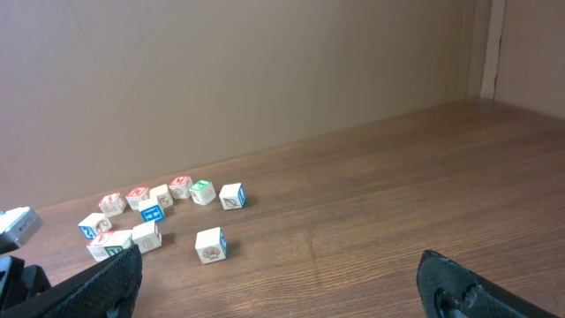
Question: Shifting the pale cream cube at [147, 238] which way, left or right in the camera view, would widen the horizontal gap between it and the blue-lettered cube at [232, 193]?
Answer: Left.

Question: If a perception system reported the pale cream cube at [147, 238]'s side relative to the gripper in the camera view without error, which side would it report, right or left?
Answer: Left.

